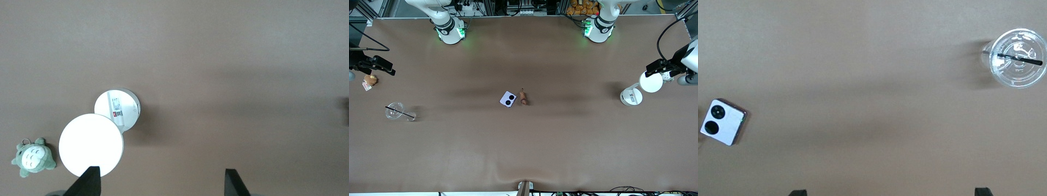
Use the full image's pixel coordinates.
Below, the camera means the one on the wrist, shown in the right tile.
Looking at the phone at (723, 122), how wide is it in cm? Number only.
7.8
